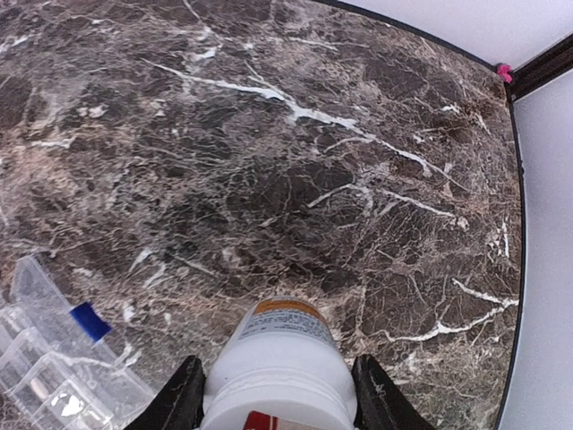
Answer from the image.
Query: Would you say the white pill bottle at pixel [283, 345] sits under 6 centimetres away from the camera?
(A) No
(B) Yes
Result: (A) No
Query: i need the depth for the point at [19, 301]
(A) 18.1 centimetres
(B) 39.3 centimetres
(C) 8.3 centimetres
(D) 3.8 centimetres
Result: (A) 18.1 centimetres
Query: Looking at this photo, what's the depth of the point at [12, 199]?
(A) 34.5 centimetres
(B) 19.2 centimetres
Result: (B) 19.2 centimetres
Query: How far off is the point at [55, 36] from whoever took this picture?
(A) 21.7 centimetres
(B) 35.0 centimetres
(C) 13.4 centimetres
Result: (A) 21.7 centimetres
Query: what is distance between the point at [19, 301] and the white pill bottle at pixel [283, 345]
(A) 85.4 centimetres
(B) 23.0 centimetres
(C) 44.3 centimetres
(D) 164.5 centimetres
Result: (B) 23.0 centimetres
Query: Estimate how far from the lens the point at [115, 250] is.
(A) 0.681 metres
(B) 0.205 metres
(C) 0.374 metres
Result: (B) 0.205 metres
